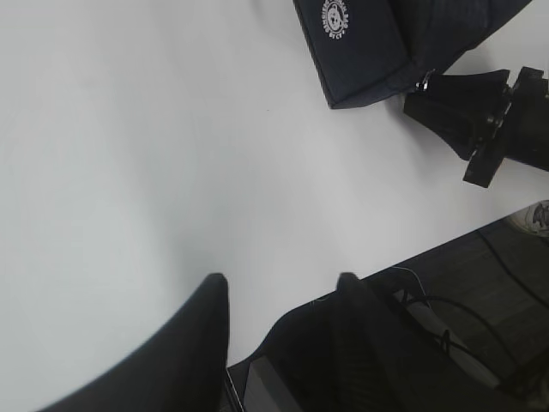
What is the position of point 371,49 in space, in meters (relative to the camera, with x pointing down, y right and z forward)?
(-0.110, 0.075, 0.327)

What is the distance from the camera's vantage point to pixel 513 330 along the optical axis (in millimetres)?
1350

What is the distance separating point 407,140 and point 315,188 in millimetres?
110

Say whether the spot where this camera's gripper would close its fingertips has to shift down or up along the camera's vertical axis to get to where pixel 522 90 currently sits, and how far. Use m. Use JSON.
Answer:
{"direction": "up", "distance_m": 0.104}

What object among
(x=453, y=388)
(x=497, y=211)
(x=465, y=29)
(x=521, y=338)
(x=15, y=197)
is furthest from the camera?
(x=521, y=338)

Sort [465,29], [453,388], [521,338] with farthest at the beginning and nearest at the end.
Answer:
[521,338], [465,29], [453,388]

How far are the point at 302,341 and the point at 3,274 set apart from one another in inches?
11.33

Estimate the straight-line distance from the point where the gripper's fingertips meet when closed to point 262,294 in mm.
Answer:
286

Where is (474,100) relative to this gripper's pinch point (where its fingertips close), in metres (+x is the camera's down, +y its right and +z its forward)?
(-0.101, 0.149, 0.201)

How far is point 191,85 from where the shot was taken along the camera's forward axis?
0.394 m

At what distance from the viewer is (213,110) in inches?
15.62

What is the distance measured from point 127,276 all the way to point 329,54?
26.8 centimetres

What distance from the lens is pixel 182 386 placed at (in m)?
0.071

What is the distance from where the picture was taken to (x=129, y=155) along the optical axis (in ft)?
1.250

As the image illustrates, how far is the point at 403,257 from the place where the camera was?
16.79 inches

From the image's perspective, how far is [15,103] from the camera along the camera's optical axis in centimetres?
36.5

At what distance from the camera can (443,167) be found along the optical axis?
17.28 inches

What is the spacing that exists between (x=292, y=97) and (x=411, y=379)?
36.4 cm

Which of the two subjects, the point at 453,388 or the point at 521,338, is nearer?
the point at 453,388

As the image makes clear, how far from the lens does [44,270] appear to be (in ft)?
1.194

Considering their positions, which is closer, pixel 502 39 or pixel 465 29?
pixel 465 29

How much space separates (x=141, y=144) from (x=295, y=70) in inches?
6.42

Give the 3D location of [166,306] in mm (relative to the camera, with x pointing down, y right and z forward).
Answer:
(103, -97, 382)

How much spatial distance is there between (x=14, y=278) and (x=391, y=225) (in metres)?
0.346

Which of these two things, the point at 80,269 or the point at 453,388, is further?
the point at 80,269

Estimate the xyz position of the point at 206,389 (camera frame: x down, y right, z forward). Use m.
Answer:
(0.043, -0.015, 0.093)

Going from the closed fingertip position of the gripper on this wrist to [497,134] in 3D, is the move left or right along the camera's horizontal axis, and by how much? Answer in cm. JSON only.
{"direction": "right", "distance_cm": 15.9}
